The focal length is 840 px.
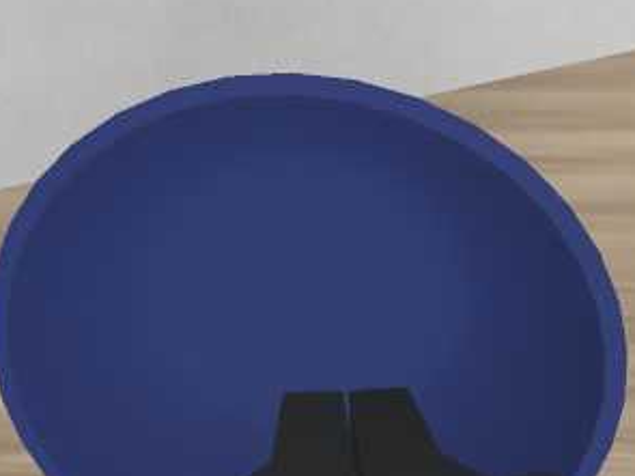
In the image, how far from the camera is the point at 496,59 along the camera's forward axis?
0.131m

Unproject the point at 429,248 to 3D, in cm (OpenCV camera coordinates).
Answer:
(1.9, 0.2, 14.4)

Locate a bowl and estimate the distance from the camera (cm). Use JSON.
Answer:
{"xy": [293, 287], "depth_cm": 15.0}

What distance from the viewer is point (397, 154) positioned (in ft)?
0.426

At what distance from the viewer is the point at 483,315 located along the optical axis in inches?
5.74

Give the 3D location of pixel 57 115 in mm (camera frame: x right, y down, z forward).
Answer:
(-45, -21, 143)

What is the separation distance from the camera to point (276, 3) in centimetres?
13.0

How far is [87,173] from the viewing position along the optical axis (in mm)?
120

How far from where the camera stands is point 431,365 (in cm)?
15.4

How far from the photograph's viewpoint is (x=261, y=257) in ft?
0.484

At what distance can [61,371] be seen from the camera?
0.143 metres
